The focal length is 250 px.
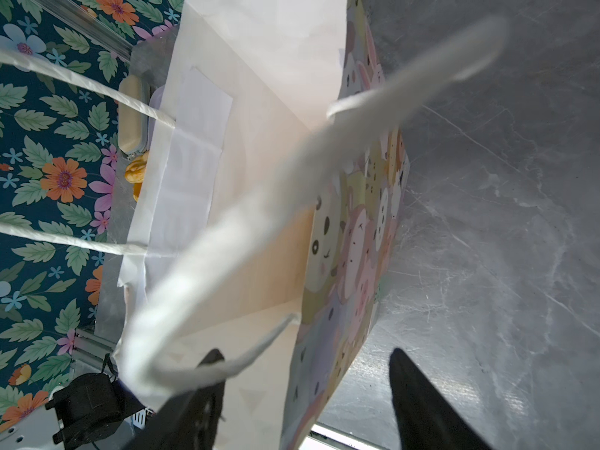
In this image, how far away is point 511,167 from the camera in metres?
0.288

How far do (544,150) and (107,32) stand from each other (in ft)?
3.216

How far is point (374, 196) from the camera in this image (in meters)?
0.172

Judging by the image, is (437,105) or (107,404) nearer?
(437,105)

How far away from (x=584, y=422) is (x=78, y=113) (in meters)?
1.051

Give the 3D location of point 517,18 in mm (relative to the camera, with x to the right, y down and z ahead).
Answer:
(266, -238, 297)

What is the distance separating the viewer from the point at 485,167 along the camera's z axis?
0.299 m

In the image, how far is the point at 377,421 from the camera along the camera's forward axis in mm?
328

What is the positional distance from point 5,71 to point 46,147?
0.153m

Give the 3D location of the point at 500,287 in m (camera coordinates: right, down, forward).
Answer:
(0.225, 0.065, 0.283)

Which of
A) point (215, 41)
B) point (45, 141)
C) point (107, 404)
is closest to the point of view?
point (215, 41)

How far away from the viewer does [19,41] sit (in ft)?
1.830

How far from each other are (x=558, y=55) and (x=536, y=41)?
0.030 m

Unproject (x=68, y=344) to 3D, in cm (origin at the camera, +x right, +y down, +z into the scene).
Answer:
(-58.9, 28.5, 65.7)

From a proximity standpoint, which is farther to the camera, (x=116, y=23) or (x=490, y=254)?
(x=116, y=23)

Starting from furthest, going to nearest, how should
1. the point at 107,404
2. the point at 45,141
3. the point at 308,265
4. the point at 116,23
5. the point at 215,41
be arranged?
the point at 116,23 → the point at 45,141 → the point at 107,404 → the point at 215,41 → the point at 308,265

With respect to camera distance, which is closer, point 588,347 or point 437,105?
point 588,347

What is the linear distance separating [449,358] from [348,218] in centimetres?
27.2

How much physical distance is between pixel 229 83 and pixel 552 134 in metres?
0.344

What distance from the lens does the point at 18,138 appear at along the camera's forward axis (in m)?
0.564

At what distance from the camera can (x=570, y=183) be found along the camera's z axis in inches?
10.36

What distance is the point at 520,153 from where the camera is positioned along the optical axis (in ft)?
0.935

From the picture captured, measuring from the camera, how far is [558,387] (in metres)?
0.256
